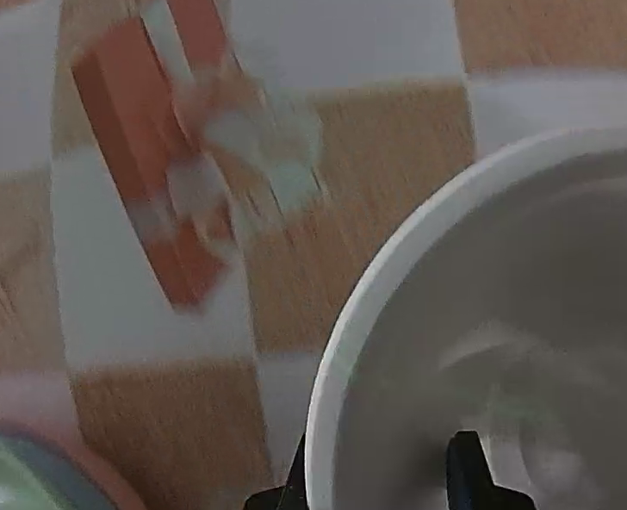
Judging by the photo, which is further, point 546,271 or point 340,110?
point 340,110

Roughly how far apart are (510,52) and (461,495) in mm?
115

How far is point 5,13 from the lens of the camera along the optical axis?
0.546ft

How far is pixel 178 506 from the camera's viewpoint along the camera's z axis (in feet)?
0.479

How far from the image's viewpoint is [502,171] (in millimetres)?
87

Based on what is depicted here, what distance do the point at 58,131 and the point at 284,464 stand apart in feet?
0.418

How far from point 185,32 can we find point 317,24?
0.041 m

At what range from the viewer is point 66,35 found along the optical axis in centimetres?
16.0

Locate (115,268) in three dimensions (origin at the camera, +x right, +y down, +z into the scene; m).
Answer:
(-0.060, 0.003, 0.153)

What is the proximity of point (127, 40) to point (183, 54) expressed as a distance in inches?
0.91

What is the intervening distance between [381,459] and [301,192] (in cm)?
7.5

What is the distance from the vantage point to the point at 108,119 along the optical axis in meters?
0.155

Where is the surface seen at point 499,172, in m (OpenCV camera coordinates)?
(0.032, -0.015, 0.087)

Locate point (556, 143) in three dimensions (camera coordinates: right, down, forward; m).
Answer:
(0.041, -0.020, 0.084)

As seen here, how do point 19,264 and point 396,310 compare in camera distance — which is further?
point 19,264

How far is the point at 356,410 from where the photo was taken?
93mm

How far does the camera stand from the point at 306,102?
14.4 cm

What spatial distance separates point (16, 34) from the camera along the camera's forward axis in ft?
0.540

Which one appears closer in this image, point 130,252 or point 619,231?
point 619,231

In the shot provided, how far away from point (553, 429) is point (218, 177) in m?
0.111

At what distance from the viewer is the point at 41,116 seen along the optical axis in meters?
0.160
